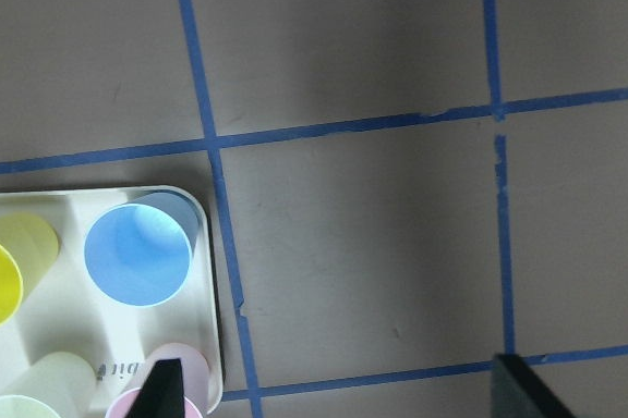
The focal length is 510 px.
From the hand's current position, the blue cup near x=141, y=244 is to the left.
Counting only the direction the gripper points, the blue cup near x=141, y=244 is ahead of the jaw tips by 25.8 cm.
